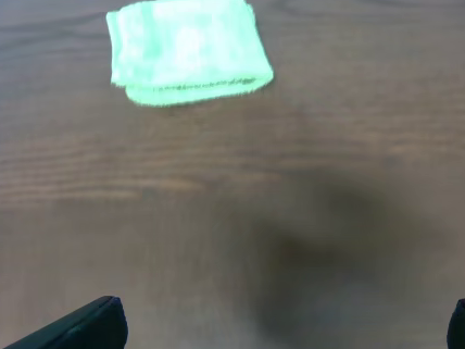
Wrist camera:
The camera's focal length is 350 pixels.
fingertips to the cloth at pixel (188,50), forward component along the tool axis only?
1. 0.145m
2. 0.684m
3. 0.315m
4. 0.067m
3
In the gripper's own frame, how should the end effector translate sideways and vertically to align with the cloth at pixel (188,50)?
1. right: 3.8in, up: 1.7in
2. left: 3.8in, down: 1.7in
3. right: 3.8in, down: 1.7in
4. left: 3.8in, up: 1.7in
4
